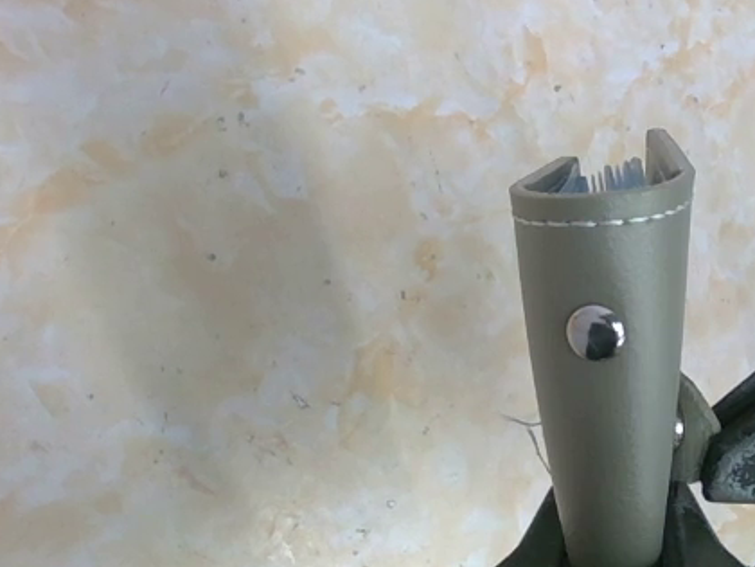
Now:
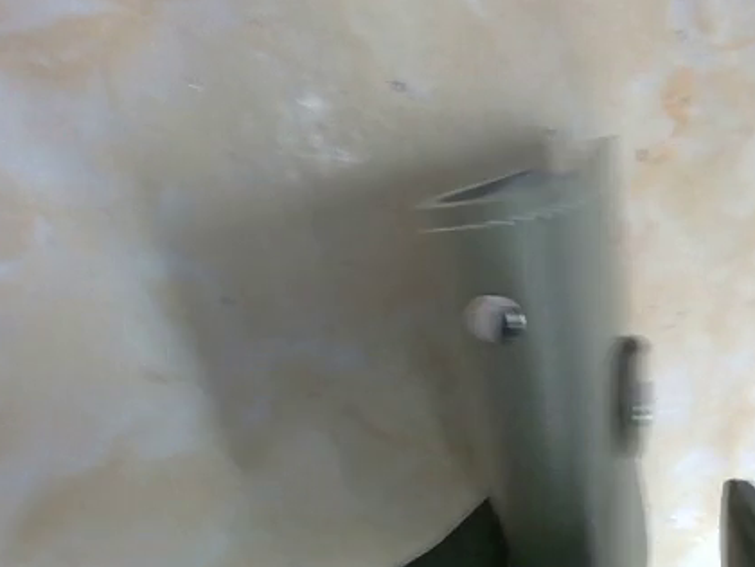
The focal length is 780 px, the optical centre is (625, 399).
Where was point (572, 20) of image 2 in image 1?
[338, 211]
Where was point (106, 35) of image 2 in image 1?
[12, 235]
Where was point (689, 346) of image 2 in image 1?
[460, 429]
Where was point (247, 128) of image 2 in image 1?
[105, 287]
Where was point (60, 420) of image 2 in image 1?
out of view
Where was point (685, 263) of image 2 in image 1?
[449, 369]
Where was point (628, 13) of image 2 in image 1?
[380, 205]
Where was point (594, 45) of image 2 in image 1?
[356, 226]
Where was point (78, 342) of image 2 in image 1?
out of view
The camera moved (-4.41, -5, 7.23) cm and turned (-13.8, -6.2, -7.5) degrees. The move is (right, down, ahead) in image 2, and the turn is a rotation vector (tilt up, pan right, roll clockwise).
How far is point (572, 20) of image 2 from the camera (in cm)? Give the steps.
Same point in image 1: (338, 211)
Lens distortion: small
Corrected for the turn = (338, 211) rotated by (13.8, 6.2, 7.5) degrees = (449, -28)
Disparity in x = 449 - 572 = -123 px
Pixels from centre = 449 - 625 = -176 px
Depth = (focal length * move right - pixels from centre * move ahead) / disparity = (780 * (-4.41) - (-176) * 7.23) / (-123) = (-3439.8 - (-1272.48)) / (-123) = -2167.32 / (-123) = 17.6 cm
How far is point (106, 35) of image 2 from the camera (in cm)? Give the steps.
Same point in image 1: (12, 235)
Lens distortion: too large to triangulate
Estimated depth: about 11.7 cm
